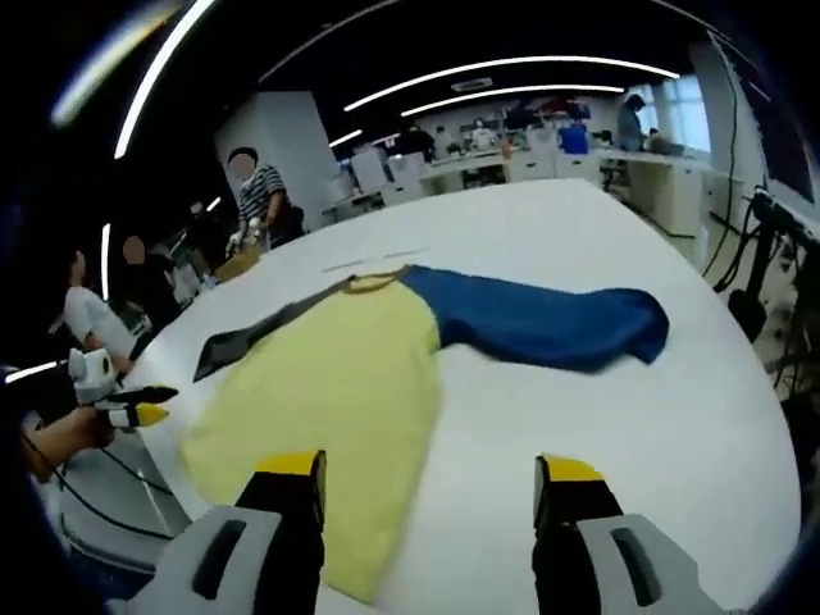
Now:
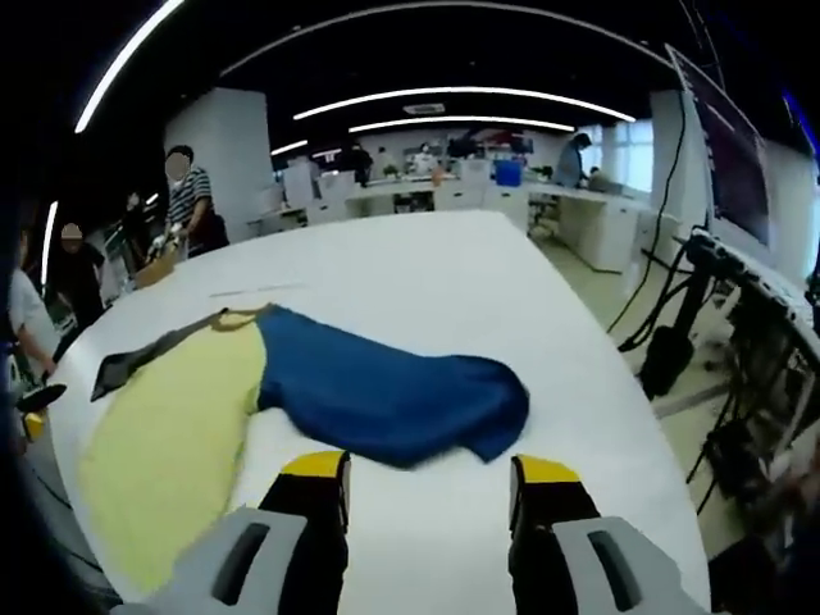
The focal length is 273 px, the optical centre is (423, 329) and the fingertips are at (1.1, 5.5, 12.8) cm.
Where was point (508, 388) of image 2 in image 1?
[652, 309]
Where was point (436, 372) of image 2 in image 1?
[591, 302]
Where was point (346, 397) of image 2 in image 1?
[526, 326]
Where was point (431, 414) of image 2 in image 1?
[600, 331]
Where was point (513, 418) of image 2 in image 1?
[660, 331]
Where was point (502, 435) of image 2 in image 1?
[655, 343]
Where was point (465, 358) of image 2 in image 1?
[612, 290]
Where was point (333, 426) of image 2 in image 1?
[524, 348]
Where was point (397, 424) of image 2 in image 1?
[575, 342]
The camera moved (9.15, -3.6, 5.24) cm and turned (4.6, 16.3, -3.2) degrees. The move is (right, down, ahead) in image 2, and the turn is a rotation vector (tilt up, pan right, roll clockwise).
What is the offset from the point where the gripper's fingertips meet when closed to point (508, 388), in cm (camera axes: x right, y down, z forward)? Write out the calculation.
Same point in image 1: (652, 309)
Lens distortion: too large to triangulate
Estimated depth: about 20.1 cm
Right of the camera: about 6.6 cm
Down from the camera: about 4.6 cm
Offset = (right, down, depth) - fingertips = (6.6, 4.6, 20.1) - (1.1, 5.5, 12.8) = (5.5, -0.9, 7.3) cm
Is that point where the fingertips would close? no
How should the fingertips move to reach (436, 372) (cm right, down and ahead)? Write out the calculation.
Same point in image 1: (591, 302)
Lens distortion: too large to triangulate
Estimated depth: about 24.0 cm
Right of the camera = (x - centre x) * depth / focal length = (436 - 423) * 24.0 / 273 = 1.1 cm
Down from the camera = (y - centre y) * depth / focal length = (372 - 329) * 24.0 / 273 = 3.8 cm
Offset = (right, down, depth) - fingertips = (1.1, 3.8, 24.0) - (1.1, 5.5, 12.8) = (0.0, -1.7, 11.2) cm
Is that point where the fingertips would close? no
